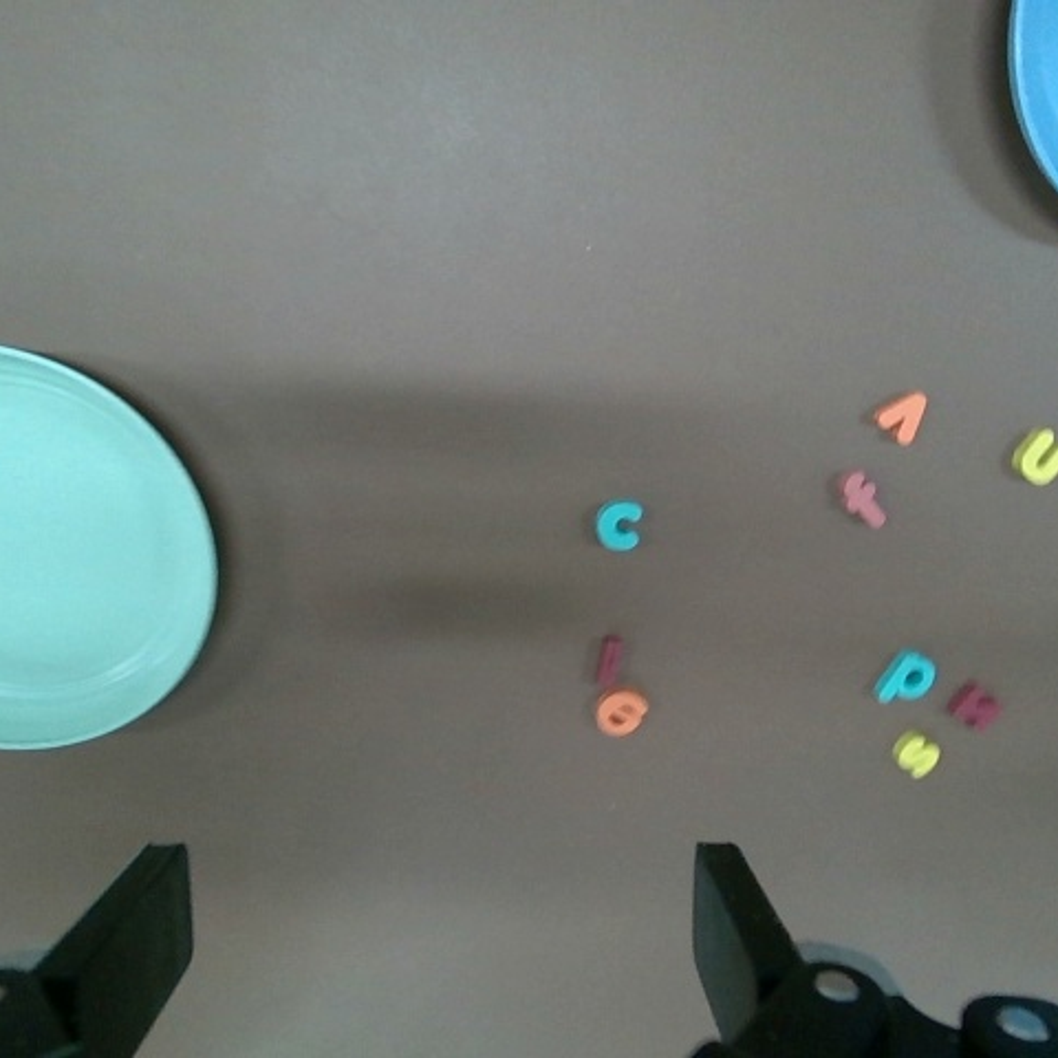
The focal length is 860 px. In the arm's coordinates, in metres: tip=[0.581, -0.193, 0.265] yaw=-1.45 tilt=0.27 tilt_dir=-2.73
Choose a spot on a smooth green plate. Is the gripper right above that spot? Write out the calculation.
Smooth green plate: at (3, 556)
Going straight down, the gripper lands at: (431, 479)
Gap right in the image: about -0.208 m
Gap up in the image: about -0.028 m
Image right, in the arm's axes = (cos(yaw), sin(yaw)) = (cos(-1.45), sin(-1.45)) = (0.121, -0.993)
Image up, in the arm's axes = (-sin(yaw), cos(yaw)) = (0.993, 0.121)
Move = gap right * image right + gap up * image up = -0.208 * (0.121, -0.993) + (-0.028) * (0.993, 0.121) = (-0.053, 0.203) m
New position = tip + move = (0.581, -0.193) + (-0.053, 0.203) = (0.528, 0.010) m
Length of the move = sqrt((-0.053)^2 + 0.203^2) = 0.210 m
Lined up (within 0.02 m)? 0.210 >= 0.02, so no
